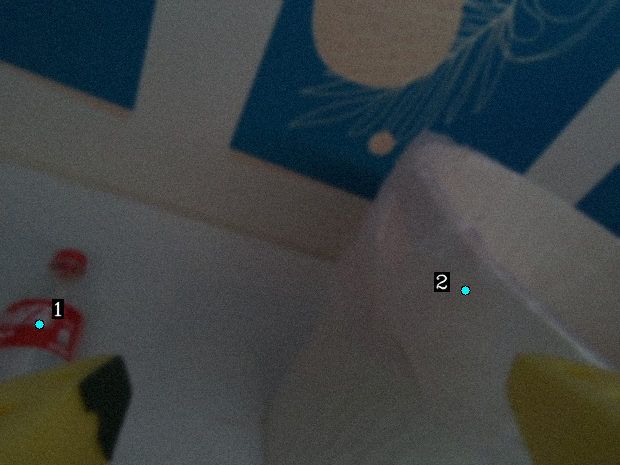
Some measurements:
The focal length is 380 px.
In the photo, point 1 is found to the left of the gripper.
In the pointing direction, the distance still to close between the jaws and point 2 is 7 cm.
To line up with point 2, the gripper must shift right.
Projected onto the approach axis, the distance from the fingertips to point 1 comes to 16 cm.
